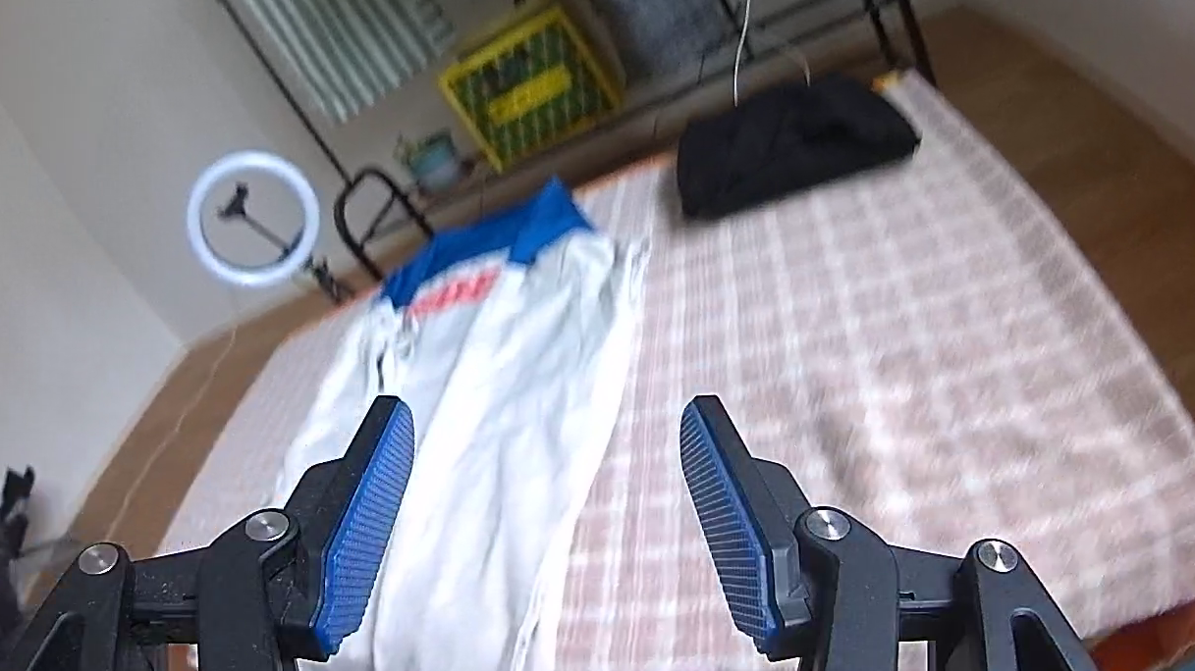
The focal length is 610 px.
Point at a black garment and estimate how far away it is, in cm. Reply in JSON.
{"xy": [795, 137], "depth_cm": 52.6}
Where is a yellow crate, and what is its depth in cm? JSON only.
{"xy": [534, 84], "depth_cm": 120.7}
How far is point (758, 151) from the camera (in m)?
0.550
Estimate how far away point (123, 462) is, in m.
2.025
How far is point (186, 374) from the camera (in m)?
2.457
